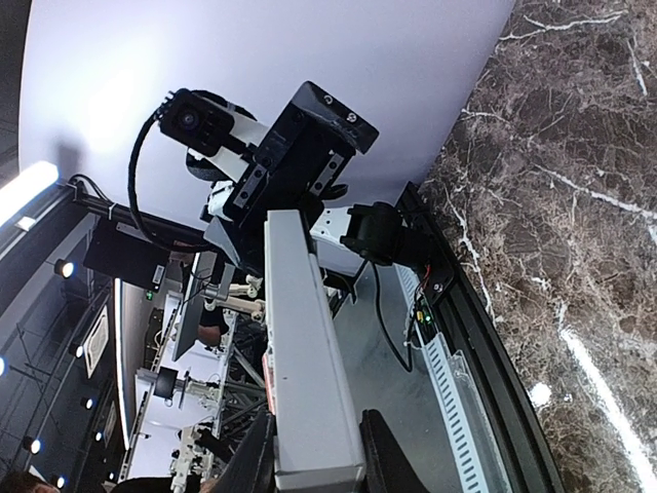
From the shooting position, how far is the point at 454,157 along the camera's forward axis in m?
0.583

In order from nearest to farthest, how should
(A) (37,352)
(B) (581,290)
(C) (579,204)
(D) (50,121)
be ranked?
(B) (581,290)
(C) (579,204)
(D) (50,121)
(A) (37,352)

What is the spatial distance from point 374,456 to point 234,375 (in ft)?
12.963

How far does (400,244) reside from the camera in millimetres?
537

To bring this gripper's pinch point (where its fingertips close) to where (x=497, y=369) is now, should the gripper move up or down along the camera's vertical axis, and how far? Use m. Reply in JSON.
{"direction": "down", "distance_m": 0.088}

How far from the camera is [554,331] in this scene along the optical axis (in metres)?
0.294

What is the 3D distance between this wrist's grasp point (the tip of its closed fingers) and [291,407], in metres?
0.014

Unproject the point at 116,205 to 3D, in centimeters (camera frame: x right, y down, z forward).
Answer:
(-47.0, -9.6, 72.4)

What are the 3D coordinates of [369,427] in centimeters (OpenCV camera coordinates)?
(1.3, 4.7, 8.3)

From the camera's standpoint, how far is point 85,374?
418.3 cm

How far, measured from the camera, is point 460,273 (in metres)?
0.482

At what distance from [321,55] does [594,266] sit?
536 mm

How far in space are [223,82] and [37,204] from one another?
450mm

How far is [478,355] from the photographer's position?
1.275 feet

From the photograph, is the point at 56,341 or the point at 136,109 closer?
the point at 136,109

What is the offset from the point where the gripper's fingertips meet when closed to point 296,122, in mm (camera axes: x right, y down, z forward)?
(-17, -142, 150)

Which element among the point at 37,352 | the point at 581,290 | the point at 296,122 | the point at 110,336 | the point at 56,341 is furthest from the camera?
the point at 110,336

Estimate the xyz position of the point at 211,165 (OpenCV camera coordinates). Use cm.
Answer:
(-10.2, -7.7, 32.0)

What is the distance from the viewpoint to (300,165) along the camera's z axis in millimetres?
262

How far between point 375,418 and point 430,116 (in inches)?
25.63

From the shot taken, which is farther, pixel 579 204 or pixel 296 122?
pixel 579 204

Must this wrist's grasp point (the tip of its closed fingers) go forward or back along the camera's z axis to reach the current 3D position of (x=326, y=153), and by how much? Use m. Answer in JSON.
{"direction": "forward", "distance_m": 0.172}

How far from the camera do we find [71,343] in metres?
3.845

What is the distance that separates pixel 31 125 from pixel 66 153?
4.80 inches

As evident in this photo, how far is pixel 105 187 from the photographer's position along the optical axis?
0.704 metres

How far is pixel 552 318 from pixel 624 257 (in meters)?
0.099
